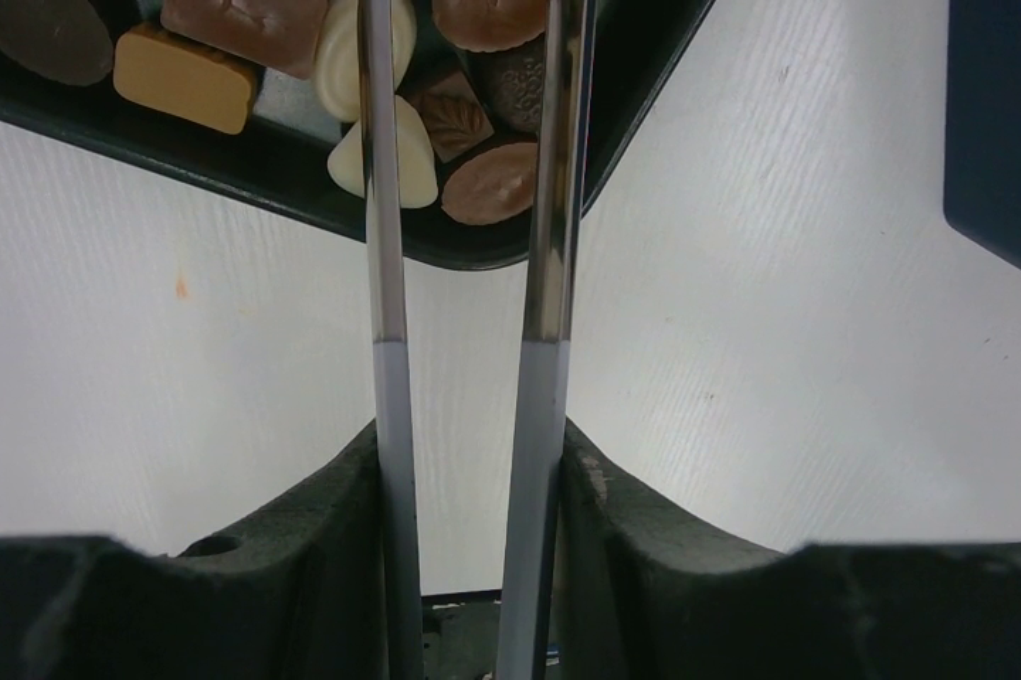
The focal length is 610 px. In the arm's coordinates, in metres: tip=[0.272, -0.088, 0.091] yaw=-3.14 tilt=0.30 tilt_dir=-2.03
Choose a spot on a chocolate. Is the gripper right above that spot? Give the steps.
Chocolate: pixel (264, 29)
Where the gripper would land: (472, 418)
Gap right in the image ≈ -0.043 m
Gap up in the image ≈ 0.078 m
Image right, in the arm's axes = (cos(yaw), sin(yaw)) = (cos(-3.14), sin(-3.14)) = (-1.000, -0.002)
Image up, in the arm's axes = (-sin(yaw), cos(yaw)) = (0.002, -1.000)
Move = gap right · image right + gap up · image up = -0.043 · (-1.000, -0.002) + 0.078 · (0.002, -1.000) = (0.043, -0.078) m
Goal = tip + move = (0.272, -0.088) + (0.043, -0.078) = (0.315, -0.166) m
Distance to move = √(0.043² + (-0.078)²) = 0.089 m
Lined up (within 0.02 m)? 0.089 ≥ 0.02, so no
